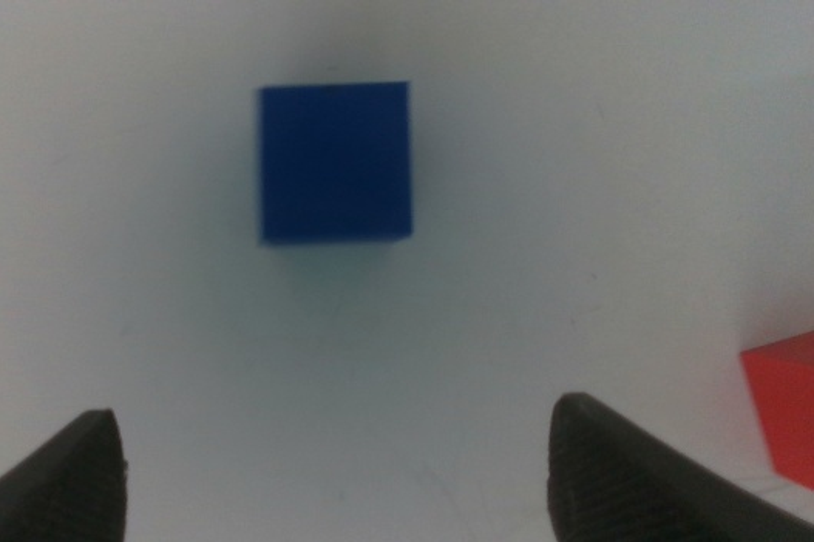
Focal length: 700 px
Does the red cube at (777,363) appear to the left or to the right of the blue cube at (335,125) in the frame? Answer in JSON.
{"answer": "right"}

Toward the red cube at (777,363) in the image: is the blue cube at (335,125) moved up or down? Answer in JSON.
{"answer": "down"}

